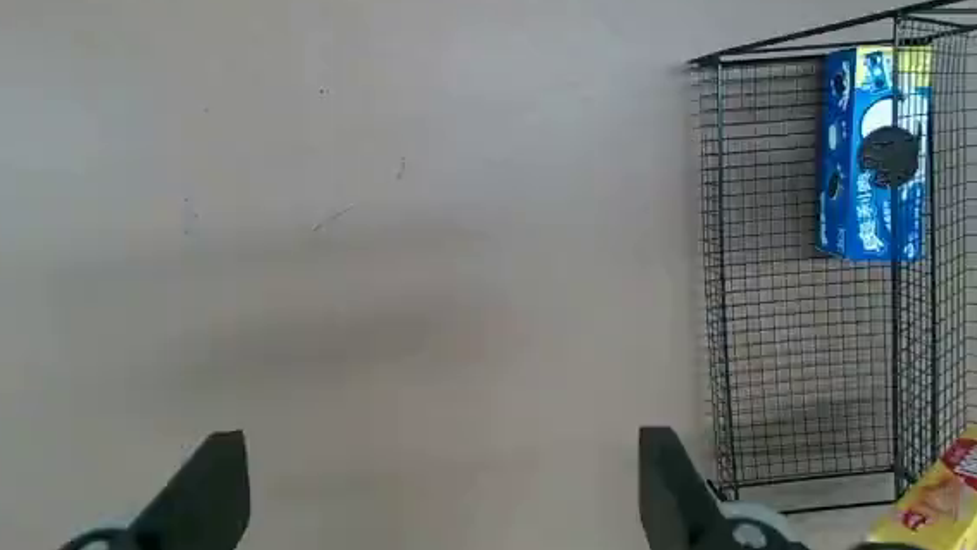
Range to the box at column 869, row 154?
533 mm

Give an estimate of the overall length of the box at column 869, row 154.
170 mm

